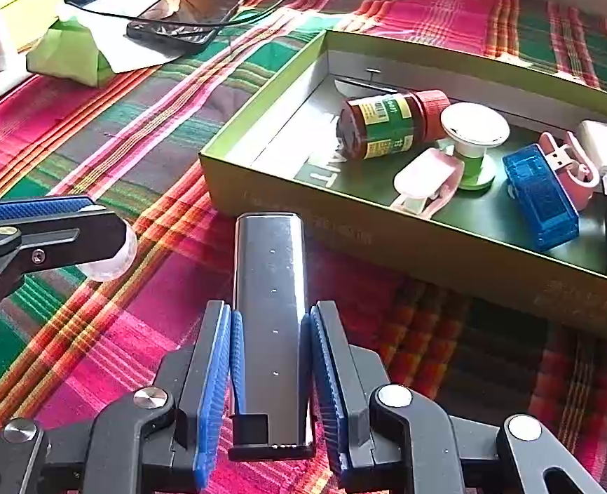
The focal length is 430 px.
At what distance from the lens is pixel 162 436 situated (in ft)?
0.238

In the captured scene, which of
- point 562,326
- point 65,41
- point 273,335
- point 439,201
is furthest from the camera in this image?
point 65,41

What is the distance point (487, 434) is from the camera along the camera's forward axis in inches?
2.92

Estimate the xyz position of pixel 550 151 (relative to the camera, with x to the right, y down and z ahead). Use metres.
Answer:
(0.134, -0.048, 0.201)

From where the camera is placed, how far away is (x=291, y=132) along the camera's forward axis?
24.3cm

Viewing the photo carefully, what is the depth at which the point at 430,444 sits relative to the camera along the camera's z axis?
6.8 cm

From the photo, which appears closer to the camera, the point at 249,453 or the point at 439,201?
the point at 249,453

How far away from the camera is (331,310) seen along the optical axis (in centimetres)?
11.0

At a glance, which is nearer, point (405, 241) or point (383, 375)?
point (383, 375)

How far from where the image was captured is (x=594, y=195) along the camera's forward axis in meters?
0.198

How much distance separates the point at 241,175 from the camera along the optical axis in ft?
0.583

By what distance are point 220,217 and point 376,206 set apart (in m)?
0.085

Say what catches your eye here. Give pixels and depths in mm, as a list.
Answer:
- red-lidded jar (385,123): 202 mm
- flat dark metal bar (273,318): 117 mm

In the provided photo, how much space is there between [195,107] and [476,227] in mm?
195

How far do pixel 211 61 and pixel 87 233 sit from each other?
0.233 meters

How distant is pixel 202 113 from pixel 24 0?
1.283 feet

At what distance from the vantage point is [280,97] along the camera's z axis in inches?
9.19

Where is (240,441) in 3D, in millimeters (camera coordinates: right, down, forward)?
(-14, 48, 97)
